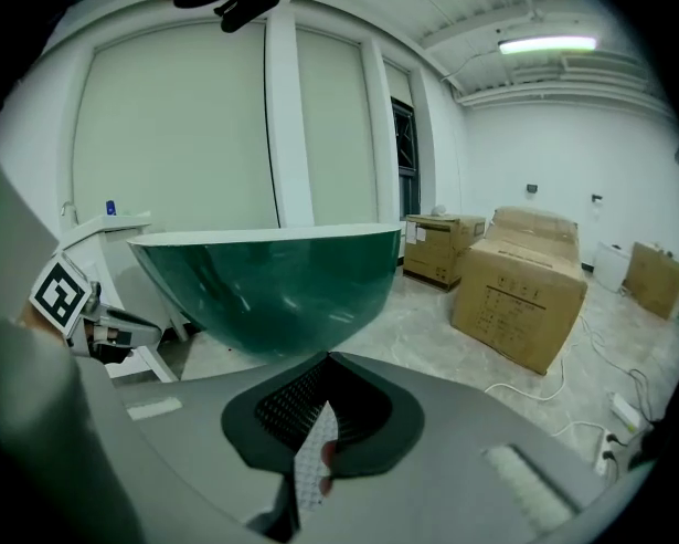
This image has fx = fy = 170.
At what distance from the camera does the spot at pixel (407, 275) appear?
(A) 139.1 centimetres
(B) 72.9 centimetres
A
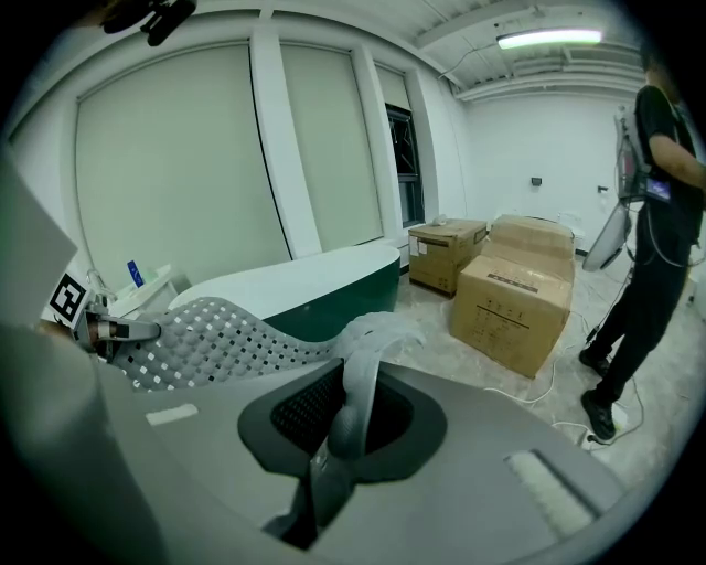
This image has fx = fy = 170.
At what distance from the camera does the spot at pixel (480, 292) appear?
(A) 137.7 centimetres
(B) 66.3 centimetres
B
